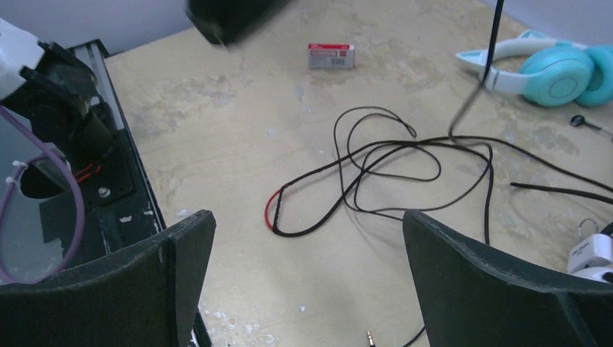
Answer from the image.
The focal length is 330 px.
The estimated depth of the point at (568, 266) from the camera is three hundred thirty-five millimetres.
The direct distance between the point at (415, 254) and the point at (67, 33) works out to seven hundred forty-seven millimetres.
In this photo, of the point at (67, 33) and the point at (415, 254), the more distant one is the point at (67, 33).
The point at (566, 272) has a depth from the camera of three hundred fifty-two millimetres.
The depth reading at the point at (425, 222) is one hundred twenty-three millimetres.
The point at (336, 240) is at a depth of three hundred eighty-nine millimetres.
